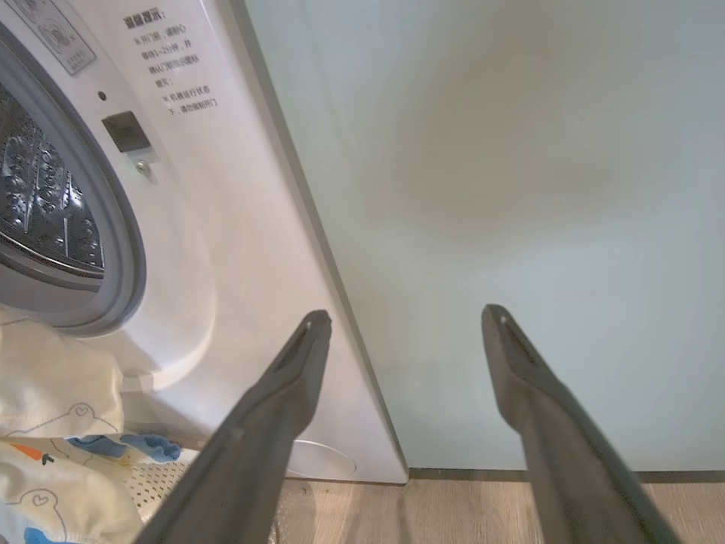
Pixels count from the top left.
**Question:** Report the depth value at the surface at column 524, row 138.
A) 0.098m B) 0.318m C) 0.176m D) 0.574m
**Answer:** C

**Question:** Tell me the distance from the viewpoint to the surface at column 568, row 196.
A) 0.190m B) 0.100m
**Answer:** A

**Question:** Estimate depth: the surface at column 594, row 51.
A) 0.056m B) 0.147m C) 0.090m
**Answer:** B

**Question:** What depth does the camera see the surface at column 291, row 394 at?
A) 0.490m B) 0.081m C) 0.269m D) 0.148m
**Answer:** B

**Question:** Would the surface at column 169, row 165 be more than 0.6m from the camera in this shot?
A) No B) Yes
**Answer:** A

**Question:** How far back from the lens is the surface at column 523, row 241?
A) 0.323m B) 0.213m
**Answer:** B

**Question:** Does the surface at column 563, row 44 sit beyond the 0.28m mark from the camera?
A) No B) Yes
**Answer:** A

